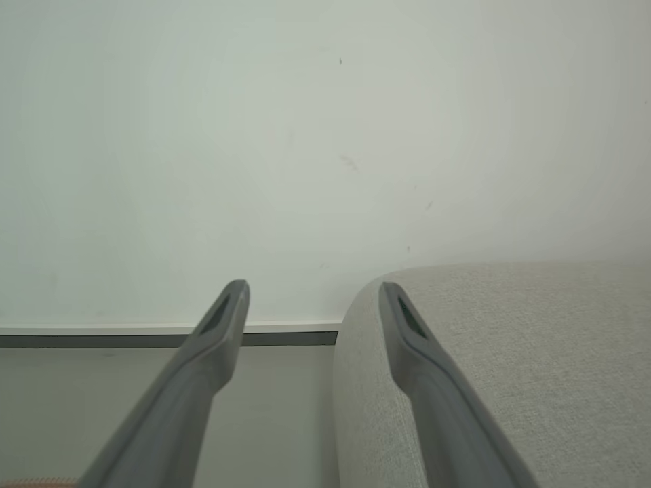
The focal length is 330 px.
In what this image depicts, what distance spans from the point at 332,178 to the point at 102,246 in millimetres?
488

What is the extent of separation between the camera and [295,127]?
23.23 inches

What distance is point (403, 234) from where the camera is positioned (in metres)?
0.681

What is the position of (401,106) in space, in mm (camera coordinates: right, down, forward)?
(128, -233, 583)

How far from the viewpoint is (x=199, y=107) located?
0.570 metres

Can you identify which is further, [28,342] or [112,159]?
[28,342]

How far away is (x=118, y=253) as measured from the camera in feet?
2.203

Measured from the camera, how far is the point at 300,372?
2.338 feet

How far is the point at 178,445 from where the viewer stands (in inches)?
2.40

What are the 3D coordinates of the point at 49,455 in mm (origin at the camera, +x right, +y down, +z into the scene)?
(-484, 370, 519)

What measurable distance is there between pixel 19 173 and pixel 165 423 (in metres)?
0.780

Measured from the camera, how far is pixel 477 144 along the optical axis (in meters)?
0.614

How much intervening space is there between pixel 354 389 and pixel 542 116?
0.577 m

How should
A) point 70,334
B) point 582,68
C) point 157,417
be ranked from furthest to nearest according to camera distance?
1. point 70,334
2. point 582,68
3. point 157,417

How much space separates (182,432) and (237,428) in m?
0.618

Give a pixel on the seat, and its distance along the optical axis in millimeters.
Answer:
[563,359], 261 millimeters

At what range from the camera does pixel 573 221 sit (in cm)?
68.5

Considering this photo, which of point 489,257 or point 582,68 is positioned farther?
point 489,257
